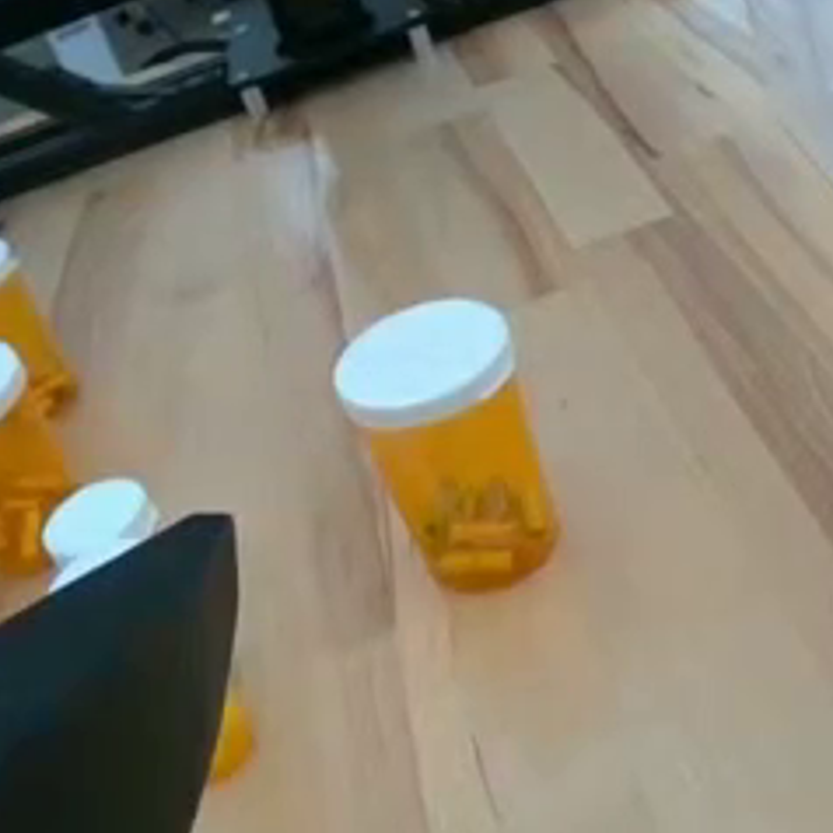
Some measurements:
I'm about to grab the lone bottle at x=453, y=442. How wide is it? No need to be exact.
Best guess: 4 centimeters.
